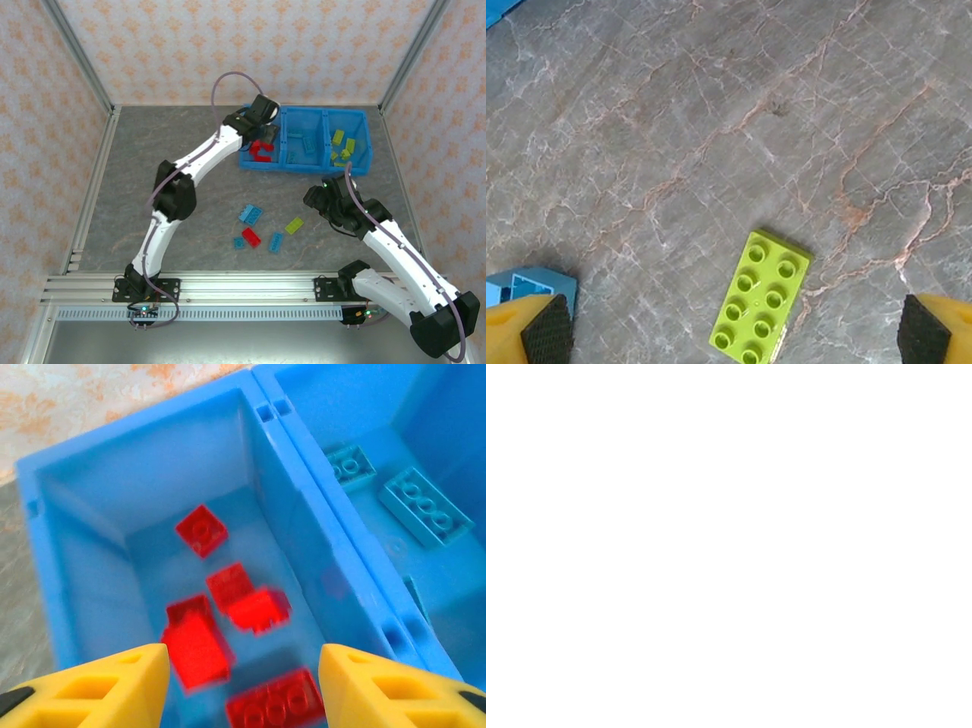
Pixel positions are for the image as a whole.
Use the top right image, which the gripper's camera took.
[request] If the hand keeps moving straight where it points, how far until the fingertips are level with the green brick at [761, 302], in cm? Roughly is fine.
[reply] The green brick at [761, 302]: 10 centimeters.
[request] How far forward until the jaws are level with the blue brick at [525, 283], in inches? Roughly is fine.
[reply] It's 5 inches.
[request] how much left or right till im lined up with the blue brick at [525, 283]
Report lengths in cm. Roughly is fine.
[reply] 12 centimeters to the left, more or less.
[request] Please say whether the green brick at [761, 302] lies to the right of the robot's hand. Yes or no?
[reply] yes
